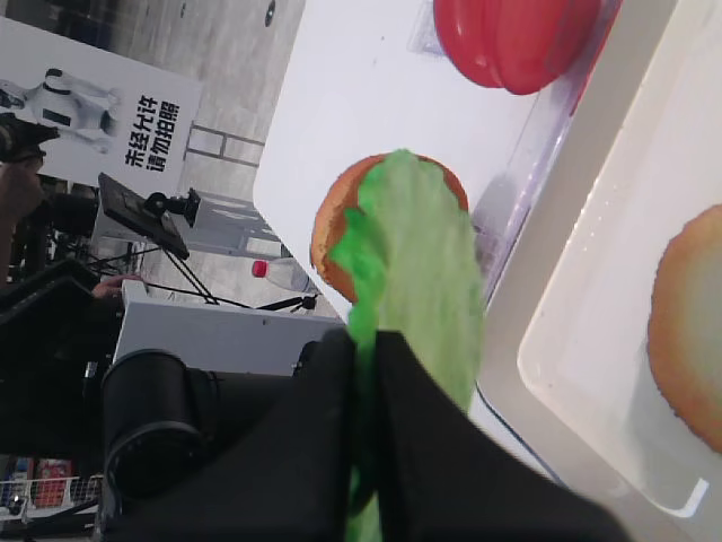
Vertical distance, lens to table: 23.4 centimeters
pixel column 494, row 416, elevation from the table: 2.2 centimeters
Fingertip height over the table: 16.5 centimeters
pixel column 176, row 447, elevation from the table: 12.6 centimeters
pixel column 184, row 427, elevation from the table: 12.2 centimeters
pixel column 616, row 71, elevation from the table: 1.6 centimeters
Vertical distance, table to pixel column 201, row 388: 10.4 centimeters
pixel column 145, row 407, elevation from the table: 14.3 centimeters
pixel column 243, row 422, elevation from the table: 7.8 centimeters
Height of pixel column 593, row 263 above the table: 0.0 centimeters
